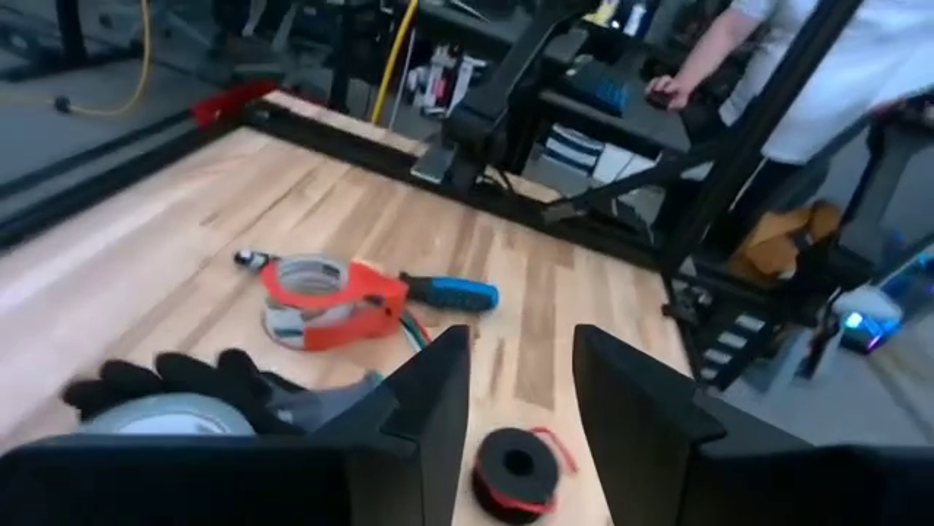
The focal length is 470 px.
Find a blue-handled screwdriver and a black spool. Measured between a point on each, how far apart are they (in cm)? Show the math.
Blue-handled screwdriver: pixel (448, 292), depth ≈ 54.0 cm
Black spool: pixel (514, 479), depth ≈ 36.2 cm
Difference in the image plane ≈ 14.7 cm
Depth difference = 54.0 - 36.2 = 17.8 cm
Straight-line distance = √(difference in the image plane² + depth difference²) = √(14.7² + 17.8²) = 23.1 cm
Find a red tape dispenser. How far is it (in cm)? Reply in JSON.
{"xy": [336, 304], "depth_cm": 42.7}
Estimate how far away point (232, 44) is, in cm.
319.2
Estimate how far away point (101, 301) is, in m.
0.42
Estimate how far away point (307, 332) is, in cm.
42.2
